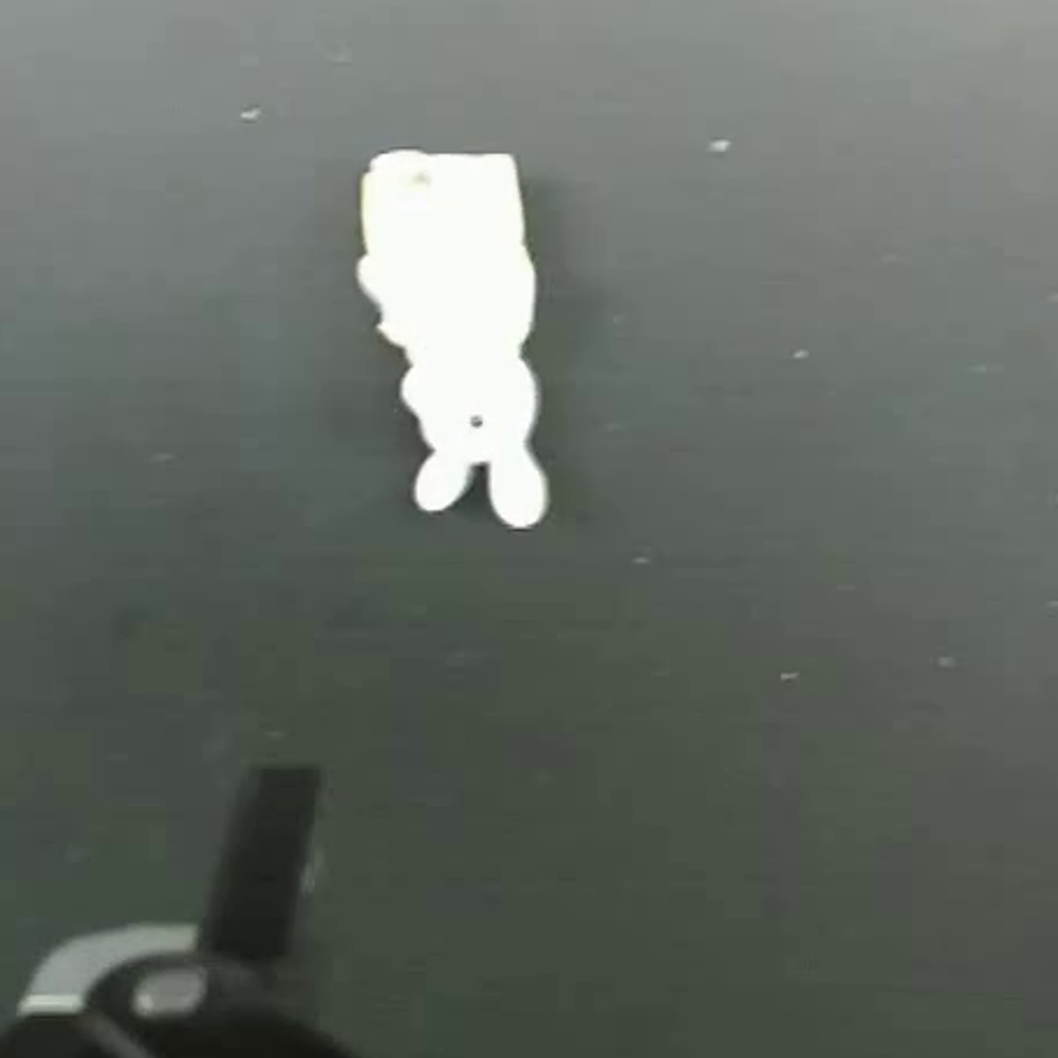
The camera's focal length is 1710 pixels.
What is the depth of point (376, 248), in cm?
44.0
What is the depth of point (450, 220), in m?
0.427
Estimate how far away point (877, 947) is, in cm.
53.7
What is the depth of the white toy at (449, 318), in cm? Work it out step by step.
Real size ≈ 9.3 cm
Endpoints: (440, 154), (459, 499)
Size in pixels = √((459 - 440)² + (499 - 154)²) = 346 px
Depth = focal length × real size / size in pixels = 1710 × 9.3 / 346 = 46.0 cm
